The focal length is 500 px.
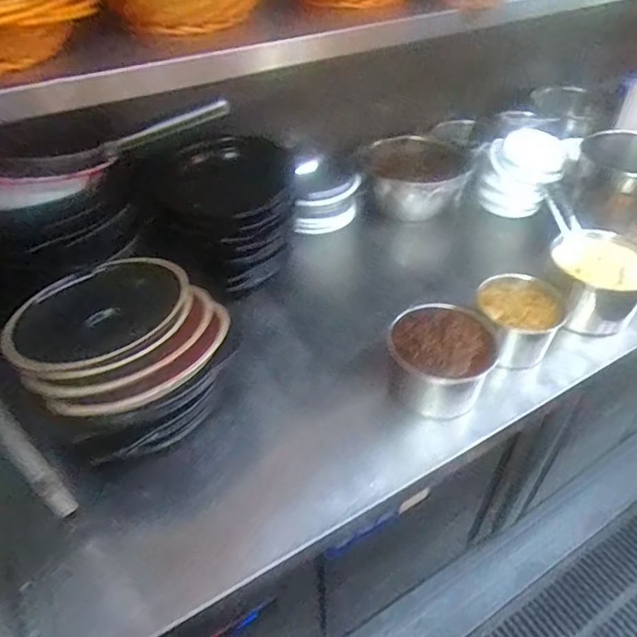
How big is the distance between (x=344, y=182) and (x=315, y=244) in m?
0.16

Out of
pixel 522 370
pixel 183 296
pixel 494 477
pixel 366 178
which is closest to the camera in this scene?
pixel 183 296

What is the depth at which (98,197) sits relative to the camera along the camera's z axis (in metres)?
0.82

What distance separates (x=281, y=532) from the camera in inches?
27.92

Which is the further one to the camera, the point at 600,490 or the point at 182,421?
the point at 600,490

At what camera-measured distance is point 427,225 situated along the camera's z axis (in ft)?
4.14

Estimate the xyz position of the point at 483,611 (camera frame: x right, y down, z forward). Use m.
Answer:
(0.436, 0.774, 1.330)

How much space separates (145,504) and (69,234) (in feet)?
1.46

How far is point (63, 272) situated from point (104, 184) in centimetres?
15.7

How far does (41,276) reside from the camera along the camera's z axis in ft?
2.58

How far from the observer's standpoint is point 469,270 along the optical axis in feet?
4.15

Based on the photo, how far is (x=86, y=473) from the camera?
2.401 ft

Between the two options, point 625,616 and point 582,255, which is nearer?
point 582,255

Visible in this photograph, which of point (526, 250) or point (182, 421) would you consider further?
point (526, 250)

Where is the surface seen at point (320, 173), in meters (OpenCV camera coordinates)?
(0.004, -0.338, 1.172)

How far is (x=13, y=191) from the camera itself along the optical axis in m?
0.71

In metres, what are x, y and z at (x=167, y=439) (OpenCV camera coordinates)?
(-0.228, 0.183, 0.759)

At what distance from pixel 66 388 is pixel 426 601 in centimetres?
111.2

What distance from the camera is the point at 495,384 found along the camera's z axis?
952 millimetres

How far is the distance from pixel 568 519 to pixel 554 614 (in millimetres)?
267

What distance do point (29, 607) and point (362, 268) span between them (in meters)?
0.94

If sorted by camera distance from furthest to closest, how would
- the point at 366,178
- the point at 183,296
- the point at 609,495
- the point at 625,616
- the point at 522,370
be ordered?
the point at 609,495, the point at 625,616, the point at 366,178, the point at 522,370, the point at 183,296

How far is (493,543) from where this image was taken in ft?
4.73
